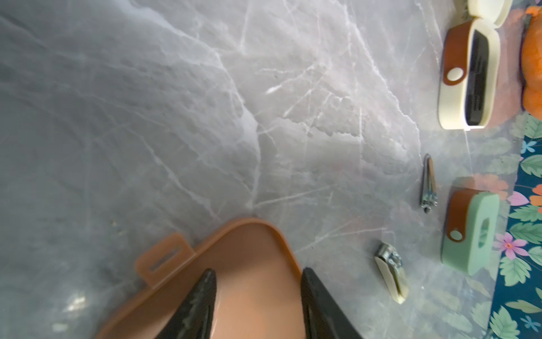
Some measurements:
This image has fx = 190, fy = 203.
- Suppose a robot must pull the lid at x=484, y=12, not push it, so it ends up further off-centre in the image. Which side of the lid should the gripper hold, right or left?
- Right.
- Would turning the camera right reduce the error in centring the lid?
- Yes.
